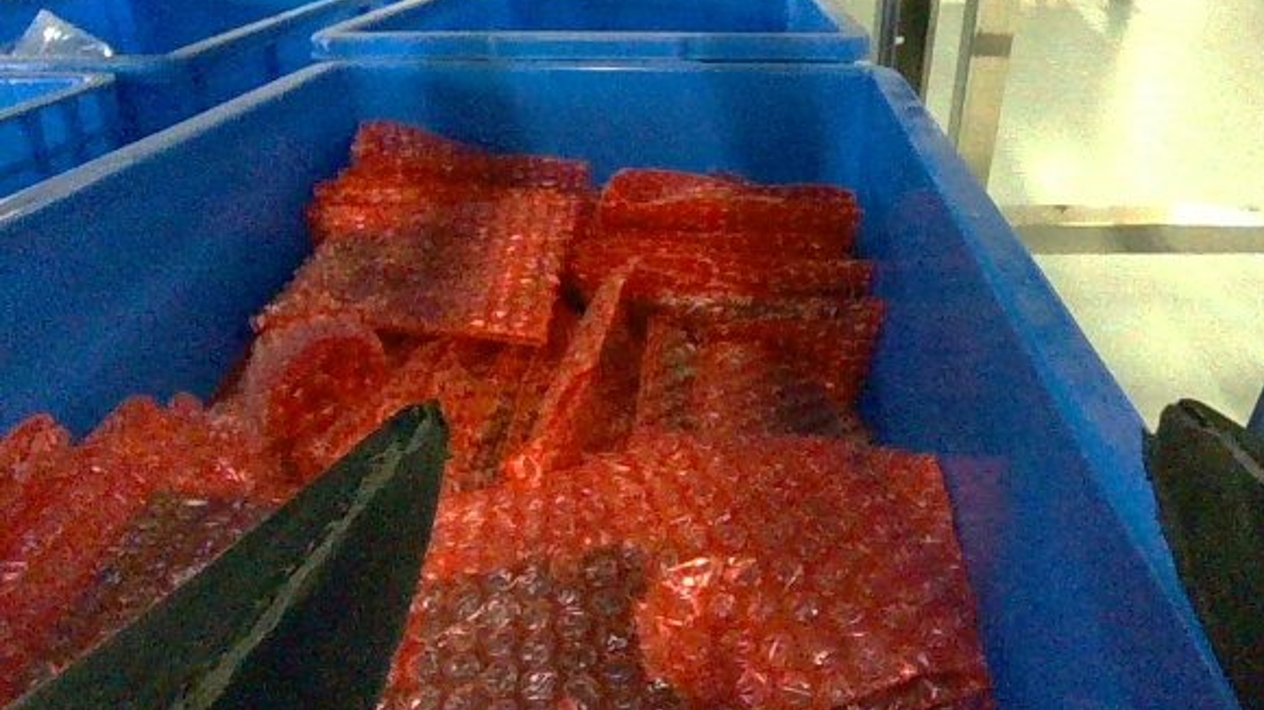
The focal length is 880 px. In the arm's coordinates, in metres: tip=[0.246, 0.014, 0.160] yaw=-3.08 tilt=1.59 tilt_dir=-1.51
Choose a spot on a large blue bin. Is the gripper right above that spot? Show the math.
Large blue bin: pixel (158, 245)
Going straight down, the gripper lands: below the image
Error right in the image ≈ -0.242 m
Error up in the image ≈ 0.231 m
Image right, in the arm's axes = (cos(yaw), sin(yaw)) = (cos(-3.08), sin(-3.08)) = (-0.998, -0.062)
Image up, in the arm's axes = (-sin(yaw), cos(yaw)) = (0.062, -0.998)
Move = error right * image right + error up * image up = -0.242 * (-0.998, -0.062) + 0.231 * (0.062, -0.998) = (0.256, -0.216) m
Goal = tip + move = (0.246, 0.014) + (0.256, -0.216) = (0.502, -0.202) m
Distance to move = sqrt(0.256^2 + (-0.216)^2) = 0.335 m
Lined up (within 0.02 m)? 0.335 >= 0.02, so no
